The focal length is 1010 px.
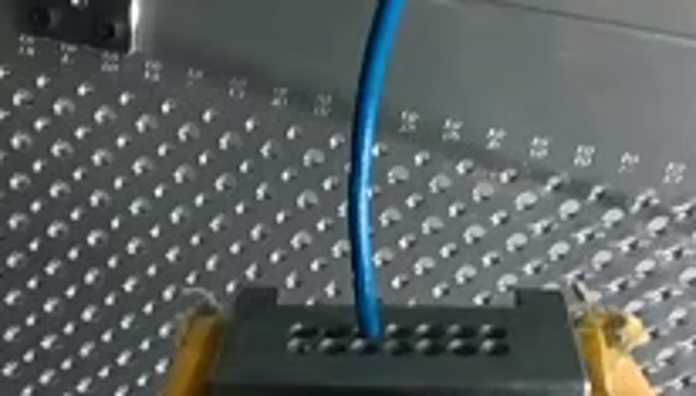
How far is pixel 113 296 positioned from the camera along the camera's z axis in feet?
1.679

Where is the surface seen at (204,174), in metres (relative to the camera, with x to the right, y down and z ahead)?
(-0.068, -0.011, 0.485)

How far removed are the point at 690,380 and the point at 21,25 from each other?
35.3 centimetres

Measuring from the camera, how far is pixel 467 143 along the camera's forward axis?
0.458 m

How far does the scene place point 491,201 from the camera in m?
0.462

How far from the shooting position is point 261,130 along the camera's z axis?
47.4 centimetres

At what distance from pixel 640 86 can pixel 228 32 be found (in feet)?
0.601

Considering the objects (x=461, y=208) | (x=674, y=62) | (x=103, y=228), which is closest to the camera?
(x=674, y=62)

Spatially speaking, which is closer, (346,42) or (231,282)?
(346,42)

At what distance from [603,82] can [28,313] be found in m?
0.306

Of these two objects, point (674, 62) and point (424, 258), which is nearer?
point (674, 62)

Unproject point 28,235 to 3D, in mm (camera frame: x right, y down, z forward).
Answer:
(-158, 19, 512)

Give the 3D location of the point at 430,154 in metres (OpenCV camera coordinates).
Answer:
(0.038, -0.020, 0.462)

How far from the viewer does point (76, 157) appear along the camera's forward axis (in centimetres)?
49.5

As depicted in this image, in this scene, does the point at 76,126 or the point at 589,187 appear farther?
the point at 76,126

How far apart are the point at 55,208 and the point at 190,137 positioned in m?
0.080

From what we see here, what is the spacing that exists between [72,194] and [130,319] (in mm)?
68

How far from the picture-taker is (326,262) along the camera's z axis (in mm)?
486

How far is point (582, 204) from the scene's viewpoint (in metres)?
0.455

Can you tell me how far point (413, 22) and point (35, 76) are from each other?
0.591 feet

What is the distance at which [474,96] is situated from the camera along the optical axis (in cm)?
45.2

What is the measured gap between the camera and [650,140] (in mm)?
442

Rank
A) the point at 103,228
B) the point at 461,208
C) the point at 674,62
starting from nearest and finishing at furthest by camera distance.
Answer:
the point at 674,62 → the point at 461,208 → the point at 103,228
